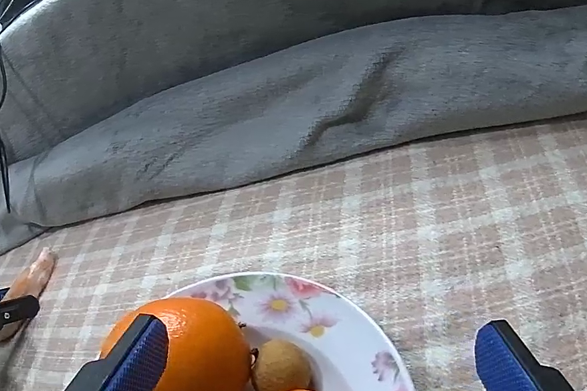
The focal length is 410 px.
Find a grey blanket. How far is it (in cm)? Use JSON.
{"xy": [388, 83], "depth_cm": 27.3}
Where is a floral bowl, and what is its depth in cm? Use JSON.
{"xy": [366, 373], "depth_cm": 15.8}
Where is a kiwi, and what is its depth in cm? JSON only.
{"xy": [280, 370], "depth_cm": 16.6}
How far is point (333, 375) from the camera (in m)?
0.170
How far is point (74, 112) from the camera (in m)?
0.336
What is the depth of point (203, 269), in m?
0.266
